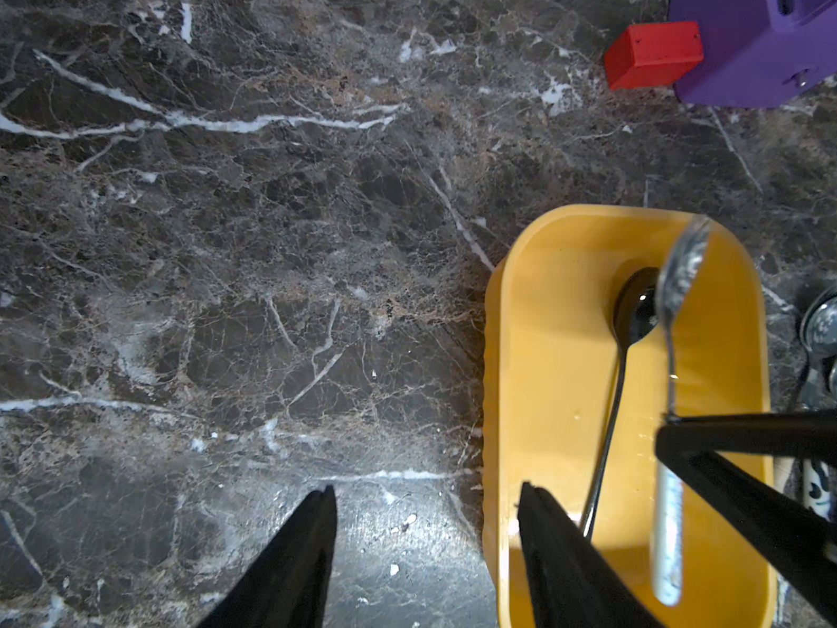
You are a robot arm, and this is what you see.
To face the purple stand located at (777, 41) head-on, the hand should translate 9.3 inches right and 5.0 inches up.
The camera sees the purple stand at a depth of 9.2 inches.
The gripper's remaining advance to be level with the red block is 9.5 inches.
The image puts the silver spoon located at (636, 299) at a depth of 9.5 inches.
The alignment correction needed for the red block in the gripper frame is 6.7 inches right and 4.9 inches up.
